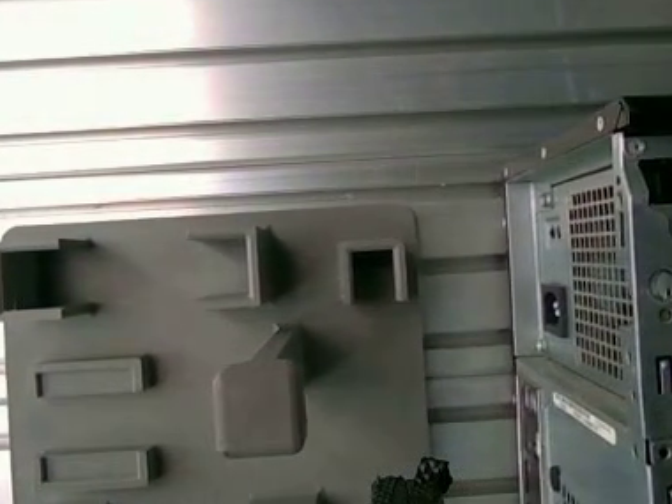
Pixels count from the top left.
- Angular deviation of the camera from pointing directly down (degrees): 2
